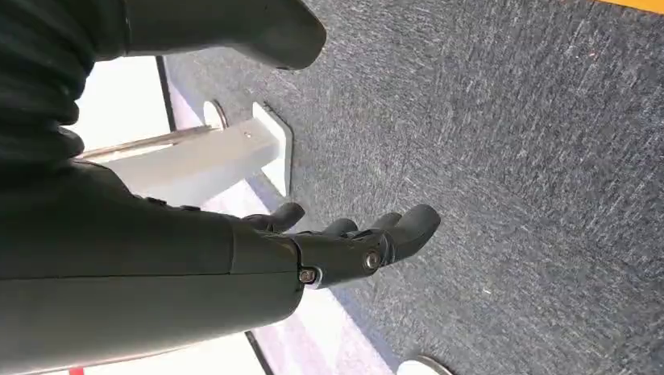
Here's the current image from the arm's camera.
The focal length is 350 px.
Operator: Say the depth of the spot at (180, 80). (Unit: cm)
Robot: 230.9 centimetres
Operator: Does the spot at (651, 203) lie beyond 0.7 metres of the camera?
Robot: no
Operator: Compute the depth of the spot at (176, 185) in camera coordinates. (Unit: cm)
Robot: 109.3 centimetres
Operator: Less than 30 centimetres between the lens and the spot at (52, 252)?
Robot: yes
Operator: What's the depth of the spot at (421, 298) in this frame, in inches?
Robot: 35.9 inches
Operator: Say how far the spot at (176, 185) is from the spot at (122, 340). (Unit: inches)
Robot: 39.8 inches
